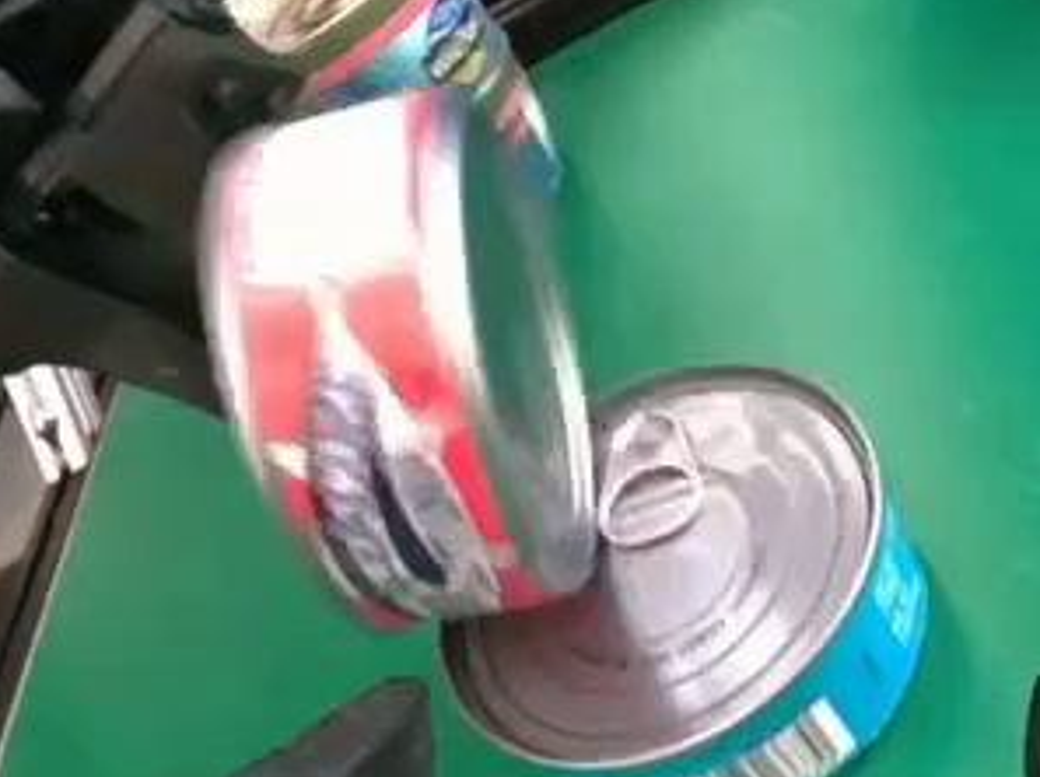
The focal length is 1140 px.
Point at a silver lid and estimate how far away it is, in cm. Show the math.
Pixel: (726, 635)
Edge pixels: (546, 762), (813, 389)
Apparent span = √((813 - 546)² + (762 - 389)²) = 459 px
True span ≈ 7.9 cm
Depth = focal length · true span / apparent span = 1140 · 7.9 / 459 = 19.6 cm
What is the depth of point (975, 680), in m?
0.193
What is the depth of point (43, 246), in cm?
18.9
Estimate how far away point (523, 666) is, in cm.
19.1
